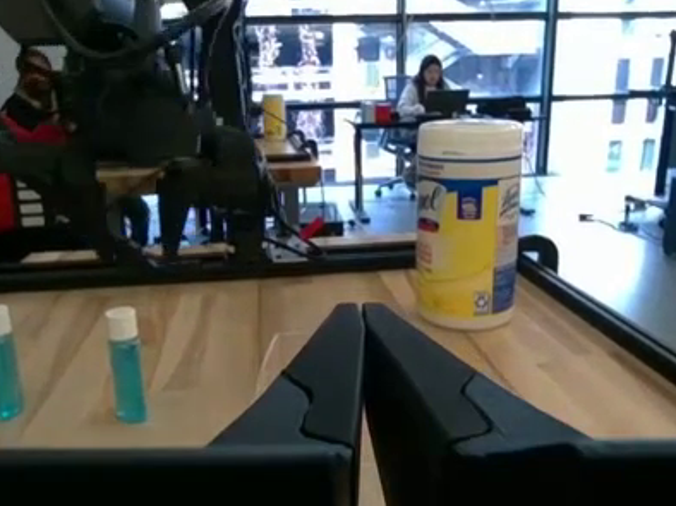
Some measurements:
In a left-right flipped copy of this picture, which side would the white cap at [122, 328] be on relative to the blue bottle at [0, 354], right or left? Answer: left
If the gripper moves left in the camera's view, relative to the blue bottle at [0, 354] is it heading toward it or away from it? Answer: toward it
